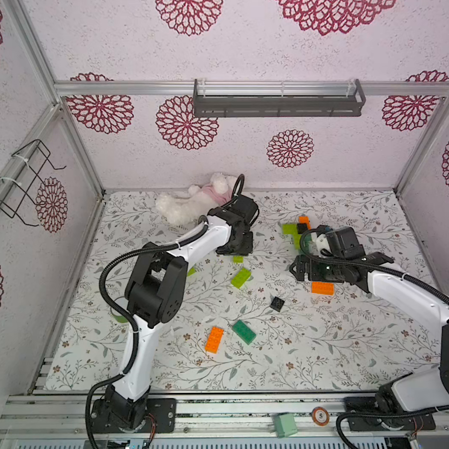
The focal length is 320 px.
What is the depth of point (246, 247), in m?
0.900
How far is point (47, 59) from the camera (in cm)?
89.1
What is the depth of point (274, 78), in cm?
94.5
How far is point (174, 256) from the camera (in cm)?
57.7
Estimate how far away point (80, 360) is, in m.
0.841
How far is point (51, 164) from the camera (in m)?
0.881
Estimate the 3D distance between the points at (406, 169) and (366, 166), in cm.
14.6
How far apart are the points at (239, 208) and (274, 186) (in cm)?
49.3
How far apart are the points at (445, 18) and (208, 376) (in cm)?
110.8
